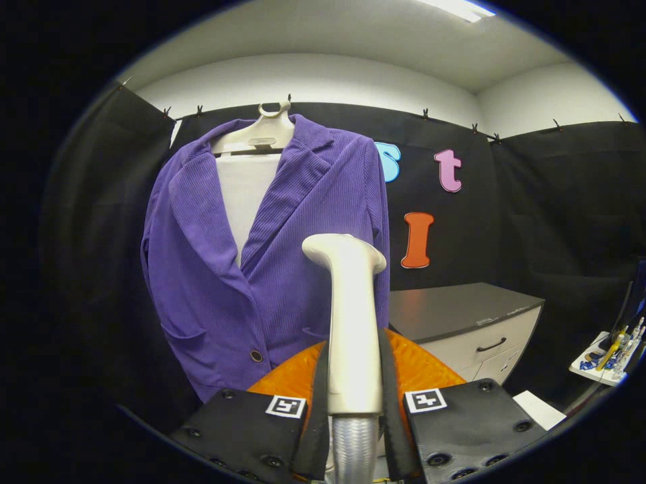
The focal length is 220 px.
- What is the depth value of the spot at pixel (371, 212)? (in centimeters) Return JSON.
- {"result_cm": 34.6}
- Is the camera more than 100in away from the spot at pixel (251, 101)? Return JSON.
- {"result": false}
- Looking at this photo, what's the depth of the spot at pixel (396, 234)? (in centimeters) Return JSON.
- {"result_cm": 101.5}
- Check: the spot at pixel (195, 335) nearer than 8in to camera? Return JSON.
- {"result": false}
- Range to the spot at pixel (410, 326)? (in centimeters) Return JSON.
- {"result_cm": 39.2}
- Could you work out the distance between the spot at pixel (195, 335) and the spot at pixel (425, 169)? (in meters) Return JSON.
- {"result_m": 1.216}
